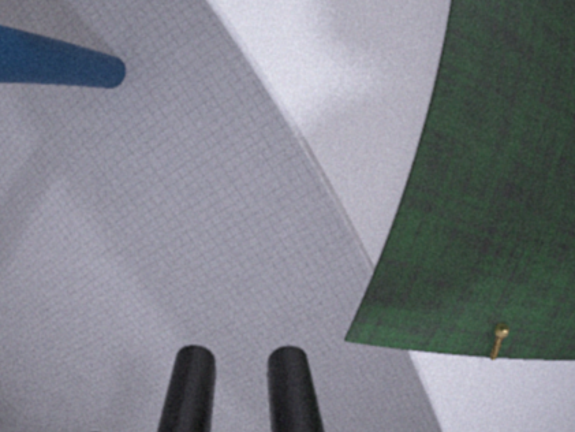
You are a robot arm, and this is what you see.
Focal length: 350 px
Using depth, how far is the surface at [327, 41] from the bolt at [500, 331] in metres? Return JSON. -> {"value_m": 0.189}
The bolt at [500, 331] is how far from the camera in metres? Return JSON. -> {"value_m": 0.181}
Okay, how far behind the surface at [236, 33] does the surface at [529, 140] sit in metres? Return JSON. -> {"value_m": 0.021}
